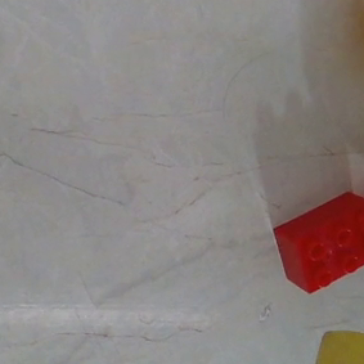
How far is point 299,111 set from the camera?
262mm

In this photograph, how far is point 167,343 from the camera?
26.3 cm

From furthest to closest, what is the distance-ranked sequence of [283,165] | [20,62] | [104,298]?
[283,165] → [104,298] → [20,62]

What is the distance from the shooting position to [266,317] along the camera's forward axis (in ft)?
0.932

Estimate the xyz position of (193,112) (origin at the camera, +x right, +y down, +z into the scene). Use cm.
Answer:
(0.5, -3.3, 23.9)

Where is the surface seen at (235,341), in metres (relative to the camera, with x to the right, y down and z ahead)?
(0.028, 0.085, 0.280)

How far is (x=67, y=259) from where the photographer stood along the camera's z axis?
0.757ft

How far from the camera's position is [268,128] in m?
0.257

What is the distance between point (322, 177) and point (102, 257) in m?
0.123

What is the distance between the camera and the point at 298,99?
26.0cm

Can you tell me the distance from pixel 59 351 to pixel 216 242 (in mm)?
94

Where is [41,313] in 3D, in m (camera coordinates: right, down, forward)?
(-0.066, 0.062, 0.232)

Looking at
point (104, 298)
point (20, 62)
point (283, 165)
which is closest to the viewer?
point (20, 62)

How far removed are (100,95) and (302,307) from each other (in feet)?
0.539

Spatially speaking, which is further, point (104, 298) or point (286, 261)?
point (286, 261)

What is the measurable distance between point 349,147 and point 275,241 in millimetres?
62

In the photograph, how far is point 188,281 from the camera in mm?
259

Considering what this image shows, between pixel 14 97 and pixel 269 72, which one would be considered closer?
pixel 14 97

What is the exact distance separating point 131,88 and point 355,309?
0.186m

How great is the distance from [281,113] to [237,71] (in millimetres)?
33

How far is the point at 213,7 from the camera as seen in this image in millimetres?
231

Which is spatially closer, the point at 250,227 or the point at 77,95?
the point at 77,95

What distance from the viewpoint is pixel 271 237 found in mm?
273
